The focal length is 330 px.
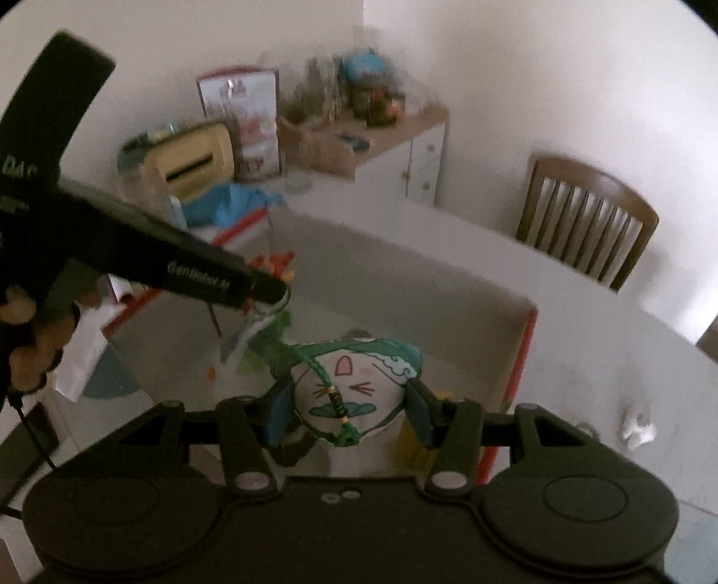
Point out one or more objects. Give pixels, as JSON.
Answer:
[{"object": "green braided cord", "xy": [328, 382]}]

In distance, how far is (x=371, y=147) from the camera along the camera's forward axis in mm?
672

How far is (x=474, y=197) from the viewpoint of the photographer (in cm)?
109.4

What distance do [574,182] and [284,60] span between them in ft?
2.831

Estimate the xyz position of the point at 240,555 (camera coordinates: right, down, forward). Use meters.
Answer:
(-0.016, 0.036, 0.037)

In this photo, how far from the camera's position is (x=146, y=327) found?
0.239m

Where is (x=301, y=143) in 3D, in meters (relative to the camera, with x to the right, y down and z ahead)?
(-0.102, -0.329, 0.616)

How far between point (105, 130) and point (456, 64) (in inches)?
38.91

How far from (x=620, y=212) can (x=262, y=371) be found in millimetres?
1074

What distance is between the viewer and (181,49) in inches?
18.35

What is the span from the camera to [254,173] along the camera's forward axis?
587mm

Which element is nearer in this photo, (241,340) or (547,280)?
(241,340)

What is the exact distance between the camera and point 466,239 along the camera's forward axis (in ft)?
1.552

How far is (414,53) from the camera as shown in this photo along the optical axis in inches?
34.04

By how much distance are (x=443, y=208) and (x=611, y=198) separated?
0.628 metres

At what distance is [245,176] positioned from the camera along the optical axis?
586 mm

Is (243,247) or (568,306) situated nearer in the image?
(243,247)

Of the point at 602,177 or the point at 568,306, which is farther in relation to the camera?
the point at 602,177
